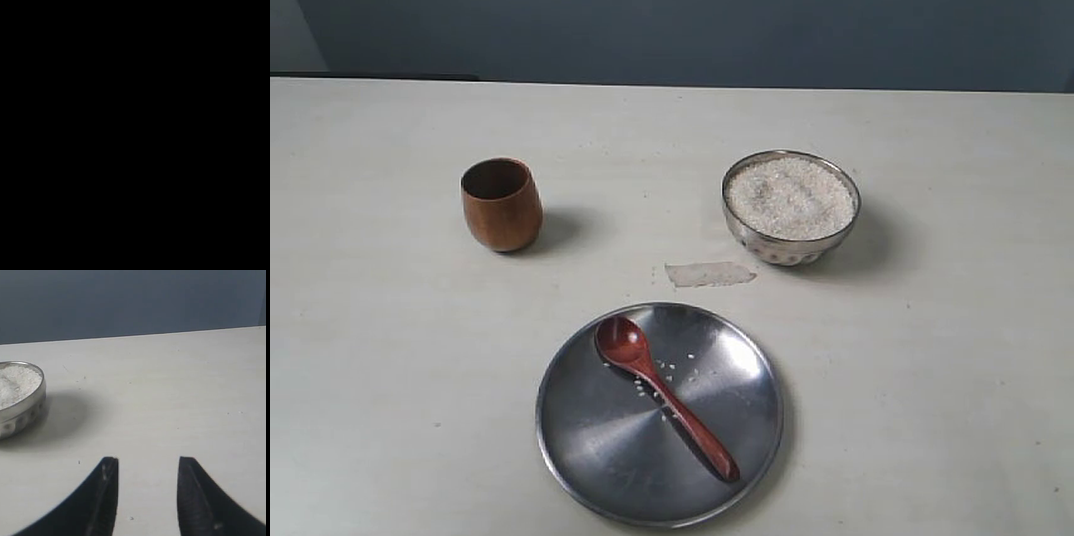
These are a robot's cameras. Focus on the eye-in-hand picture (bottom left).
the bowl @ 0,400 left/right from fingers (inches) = 7 left
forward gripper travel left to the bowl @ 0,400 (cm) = 25
